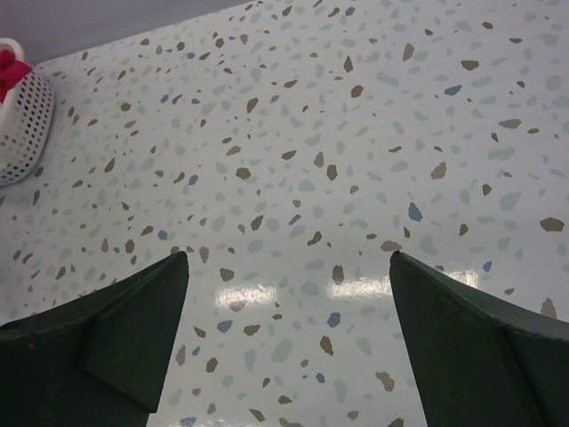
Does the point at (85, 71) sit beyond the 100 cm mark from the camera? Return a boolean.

False

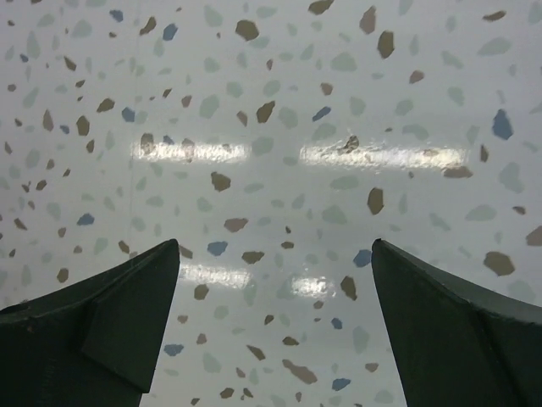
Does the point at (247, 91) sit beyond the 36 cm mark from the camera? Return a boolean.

False

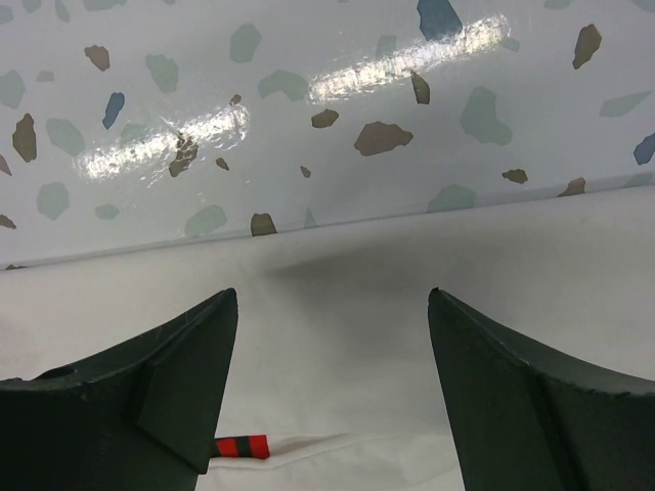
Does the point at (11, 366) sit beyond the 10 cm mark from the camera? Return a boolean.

True

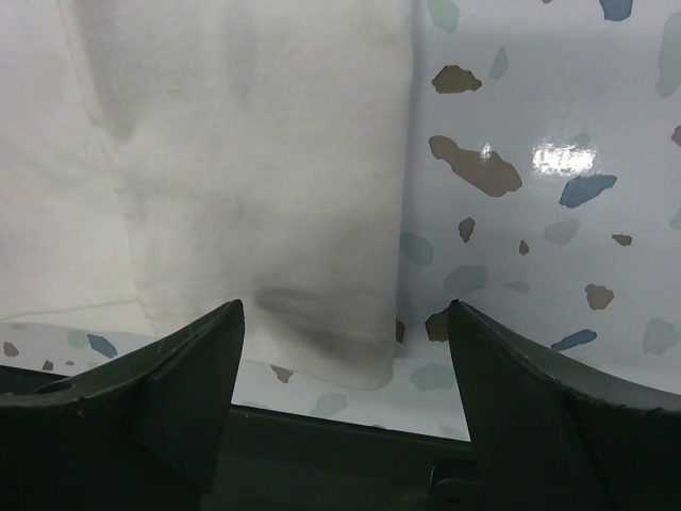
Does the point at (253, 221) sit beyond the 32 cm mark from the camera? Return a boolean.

False

